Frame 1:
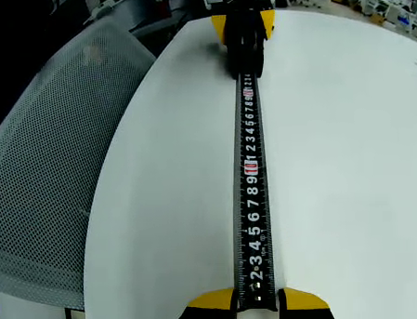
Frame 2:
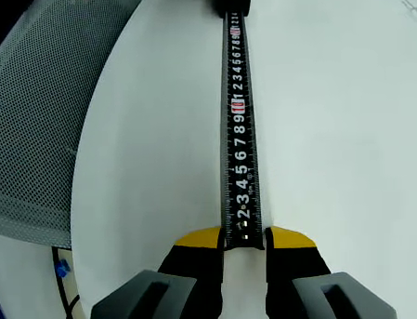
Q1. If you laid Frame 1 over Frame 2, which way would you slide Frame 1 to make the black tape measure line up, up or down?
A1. Up.

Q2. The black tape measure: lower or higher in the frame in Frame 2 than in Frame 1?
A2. Higher.

